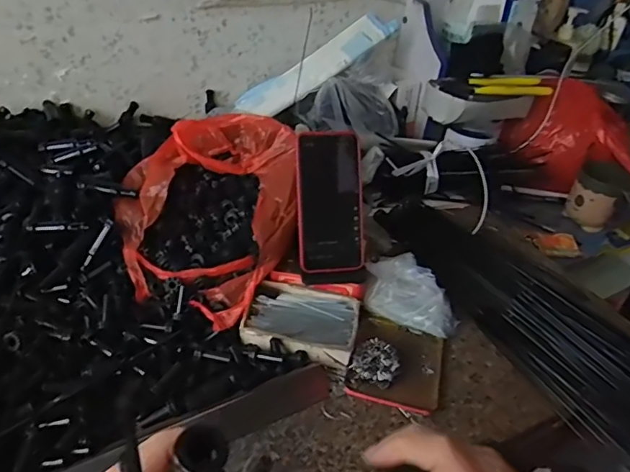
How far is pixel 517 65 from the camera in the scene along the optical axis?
1.020 m

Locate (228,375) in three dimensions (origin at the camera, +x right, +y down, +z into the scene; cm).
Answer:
(-9.0, 14.5, 54.4)

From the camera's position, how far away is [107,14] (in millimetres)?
753

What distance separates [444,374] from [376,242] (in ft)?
0.767

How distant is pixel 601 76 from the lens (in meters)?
1.245

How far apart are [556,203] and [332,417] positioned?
26.37 inches

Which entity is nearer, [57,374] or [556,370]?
[57,374]

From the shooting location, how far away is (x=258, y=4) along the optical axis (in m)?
0.845

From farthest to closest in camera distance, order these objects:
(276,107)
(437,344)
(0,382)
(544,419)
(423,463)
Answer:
(276,107)
(437,344)
(544,419)
(0,382)
(423,463)

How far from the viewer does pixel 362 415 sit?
54.9 cm

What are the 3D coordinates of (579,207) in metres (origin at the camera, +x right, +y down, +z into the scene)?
(0.477, -0.051, 0.949)

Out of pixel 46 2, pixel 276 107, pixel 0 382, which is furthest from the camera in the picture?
pixel 276 107

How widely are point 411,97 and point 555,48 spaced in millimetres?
330

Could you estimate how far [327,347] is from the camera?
582 mm

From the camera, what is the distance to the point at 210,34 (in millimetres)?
843

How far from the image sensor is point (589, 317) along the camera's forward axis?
0.655 metres

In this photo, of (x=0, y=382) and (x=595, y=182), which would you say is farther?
(x=595, y=182)

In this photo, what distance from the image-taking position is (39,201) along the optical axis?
66.0cm

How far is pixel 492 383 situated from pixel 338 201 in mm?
276

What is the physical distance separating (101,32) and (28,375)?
50.5 cm

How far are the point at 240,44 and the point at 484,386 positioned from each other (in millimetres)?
644

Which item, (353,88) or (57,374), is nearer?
(57,374)

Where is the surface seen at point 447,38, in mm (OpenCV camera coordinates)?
(250, -373, 995)
